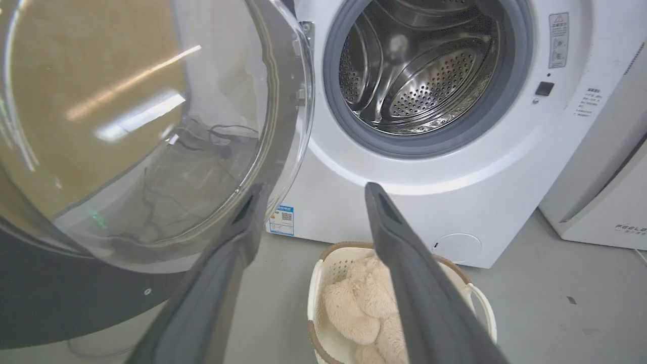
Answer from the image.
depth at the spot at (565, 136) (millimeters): 415
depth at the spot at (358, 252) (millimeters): 532
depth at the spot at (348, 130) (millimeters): 512
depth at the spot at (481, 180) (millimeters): 494
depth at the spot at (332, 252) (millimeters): 517
